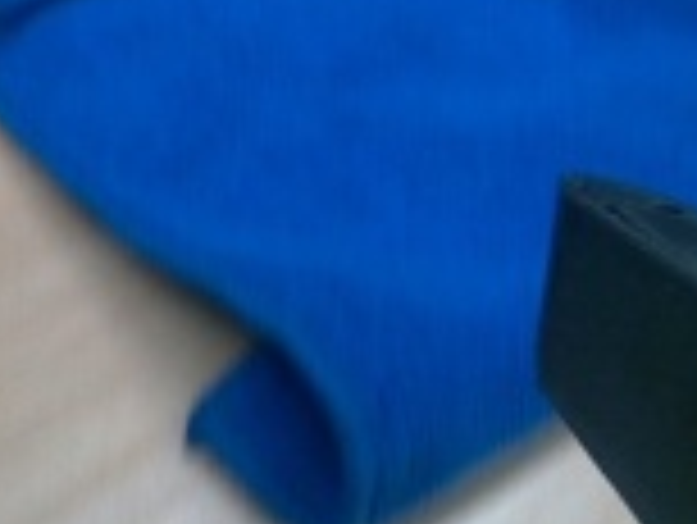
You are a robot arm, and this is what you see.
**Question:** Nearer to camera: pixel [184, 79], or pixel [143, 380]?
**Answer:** Pixel [143, 380].

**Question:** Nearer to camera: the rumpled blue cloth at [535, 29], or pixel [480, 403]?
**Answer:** Pixel [480, 403].

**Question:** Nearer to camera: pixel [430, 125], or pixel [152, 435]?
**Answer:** Pixel [152, 435].

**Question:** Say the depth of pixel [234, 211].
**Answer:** 0.206 meters.

